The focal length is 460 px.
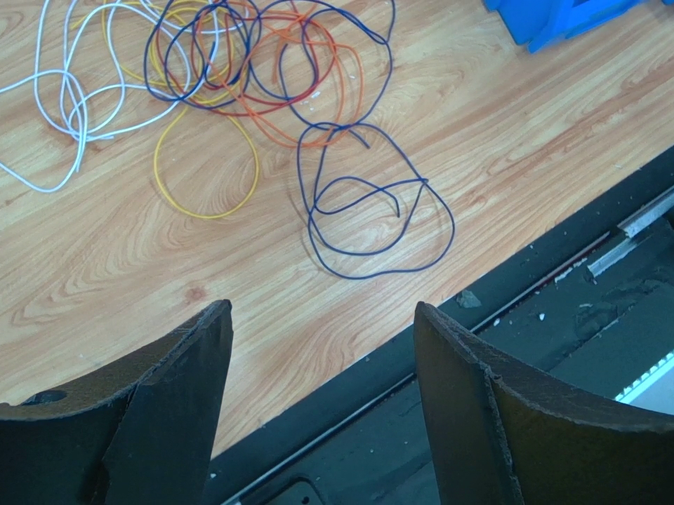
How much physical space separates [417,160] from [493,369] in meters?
0.337

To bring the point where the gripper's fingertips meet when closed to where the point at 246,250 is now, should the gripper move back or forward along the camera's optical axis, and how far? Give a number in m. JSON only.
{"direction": "forward", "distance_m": 0.221}

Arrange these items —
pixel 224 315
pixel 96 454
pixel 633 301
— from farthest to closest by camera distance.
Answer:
1. pixel 633 301
2. pixel 224 315
3. pixel 96 454

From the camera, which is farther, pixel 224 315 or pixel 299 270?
pixel 299 270

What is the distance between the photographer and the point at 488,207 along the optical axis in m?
0.414

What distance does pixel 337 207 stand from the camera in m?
0.388

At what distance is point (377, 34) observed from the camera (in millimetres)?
415

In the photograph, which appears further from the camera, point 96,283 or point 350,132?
point 350,132

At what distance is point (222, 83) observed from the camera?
38.2 centimetres

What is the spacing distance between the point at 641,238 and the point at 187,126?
1.403ft

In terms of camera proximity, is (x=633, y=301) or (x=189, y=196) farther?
(x=633, y=301)

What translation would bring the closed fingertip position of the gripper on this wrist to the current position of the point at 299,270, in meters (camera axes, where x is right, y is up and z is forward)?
(-0.027, 0.005, 0.227)

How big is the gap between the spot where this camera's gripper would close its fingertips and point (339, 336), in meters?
0.232

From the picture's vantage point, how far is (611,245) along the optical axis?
43.1 cm

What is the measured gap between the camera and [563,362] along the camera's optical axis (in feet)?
1.320

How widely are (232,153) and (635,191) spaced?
0.394m

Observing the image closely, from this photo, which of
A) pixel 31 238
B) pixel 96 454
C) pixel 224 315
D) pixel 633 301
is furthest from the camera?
pixel 633 301

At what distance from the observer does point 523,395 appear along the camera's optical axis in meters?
0.076

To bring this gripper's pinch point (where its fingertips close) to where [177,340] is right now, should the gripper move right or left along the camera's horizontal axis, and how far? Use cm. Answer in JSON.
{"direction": "left", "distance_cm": 3.2}

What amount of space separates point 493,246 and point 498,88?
0.151 m

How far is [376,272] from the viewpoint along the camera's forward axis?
0.388 m

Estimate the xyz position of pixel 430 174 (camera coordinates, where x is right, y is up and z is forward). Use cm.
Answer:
(8.3, 6.9, 40.8)

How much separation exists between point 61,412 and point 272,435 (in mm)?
324

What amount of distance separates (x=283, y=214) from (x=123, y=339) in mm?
159

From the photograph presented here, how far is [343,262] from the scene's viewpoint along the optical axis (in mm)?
384

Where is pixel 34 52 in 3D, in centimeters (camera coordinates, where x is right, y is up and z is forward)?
(-24.4, 16.1, 35.8)

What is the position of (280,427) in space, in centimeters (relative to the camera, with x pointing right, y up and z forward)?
(-4.6, -14.0, 36.1)
